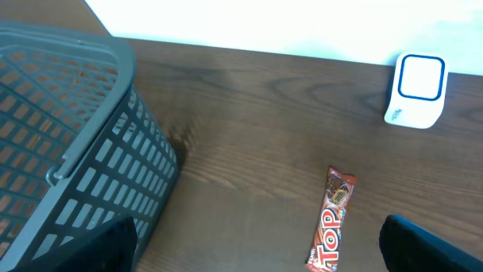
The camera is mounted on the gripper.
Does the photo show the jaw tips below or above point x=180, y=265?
Above
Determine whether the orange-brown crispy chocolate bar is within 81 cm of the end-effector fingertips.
Yes
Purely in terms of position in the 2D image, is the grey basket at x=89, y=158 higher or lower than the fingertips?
Higher
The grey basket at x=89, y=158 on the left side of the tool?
Yes
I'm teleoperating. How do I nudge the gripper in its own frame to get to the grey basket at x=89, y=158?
16.8 cm left, then 6.1 cm down, then 15.2 cm forward
